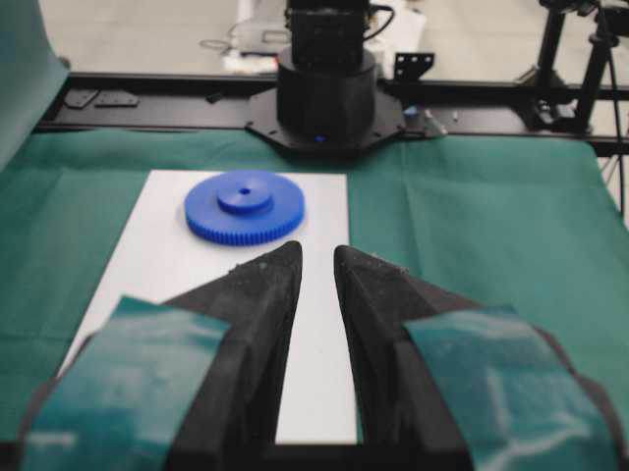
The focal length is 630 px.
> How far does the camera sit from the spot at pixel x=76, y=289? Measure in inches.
23.1 inches
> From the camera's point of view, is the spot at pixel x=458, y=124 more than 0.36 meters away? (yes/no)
Yes
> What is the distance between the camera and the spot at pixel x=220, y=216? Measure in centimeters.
64.4 centimeters
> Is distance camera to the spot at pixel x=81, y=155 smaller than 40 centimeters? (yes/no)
No
